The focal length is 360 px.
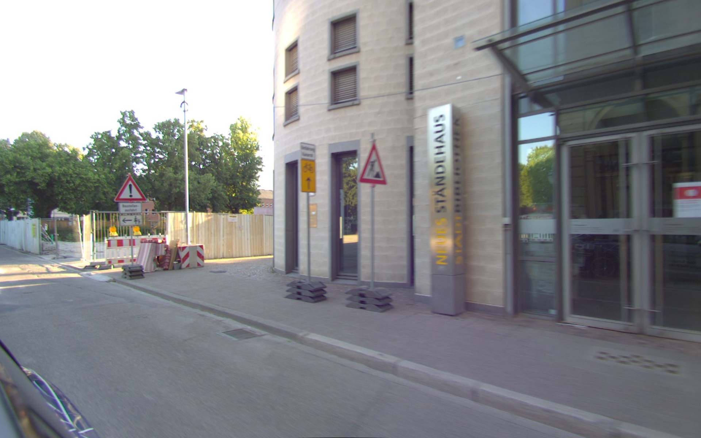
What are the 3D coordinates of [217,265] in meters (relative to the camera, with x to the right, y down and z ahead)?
(-4.81, 1.75, 13.73)

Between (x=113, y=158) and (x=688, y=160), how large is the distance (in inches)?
1987

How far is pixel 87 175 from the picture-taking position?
37.1m

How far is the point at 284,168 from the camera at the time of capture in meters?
10.3

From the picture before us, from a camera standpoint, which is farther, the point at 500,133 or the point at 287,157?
the point at 287,157

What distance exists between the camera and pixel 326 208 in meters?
8.91

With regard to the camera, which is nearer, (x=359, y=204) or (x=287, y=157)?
(x=359, y=204)

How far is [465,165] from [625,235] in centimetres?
237

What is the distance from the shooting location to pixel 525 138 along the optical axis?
567cm

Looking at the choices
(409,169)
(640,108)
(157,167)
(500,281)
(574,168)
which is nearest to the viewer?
(574,168)

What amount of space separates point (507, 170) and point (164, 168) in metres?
50.4

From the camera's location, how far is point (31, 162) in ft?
116

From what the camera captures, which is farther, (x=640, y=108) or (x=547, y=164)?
(x=640, y=108)

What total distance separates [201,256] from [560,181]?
438 inches

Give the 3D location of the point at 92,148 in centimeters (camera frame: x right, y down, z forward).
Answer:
(-3477, -927, 5005)

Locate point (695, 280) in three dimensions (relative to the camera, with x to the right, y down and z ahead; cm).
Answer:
(913, 160, 950)

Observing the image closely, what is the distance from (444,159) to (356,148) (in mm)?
2941

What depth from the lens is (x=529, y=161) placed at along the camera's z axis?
231 inches

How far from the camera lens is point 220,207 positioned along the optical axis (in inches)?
2348

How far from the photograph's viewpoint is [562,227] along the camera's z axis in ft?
17.6

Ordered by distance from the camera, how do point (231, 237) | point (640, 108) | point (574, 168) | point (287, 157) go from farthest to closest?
point (231, 237) > point (287, 157) > point (640, 108) > point (574, 168)

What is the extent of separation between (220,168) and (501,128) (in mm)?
61370

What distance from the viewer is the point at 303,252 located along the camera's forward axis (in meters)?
10.8
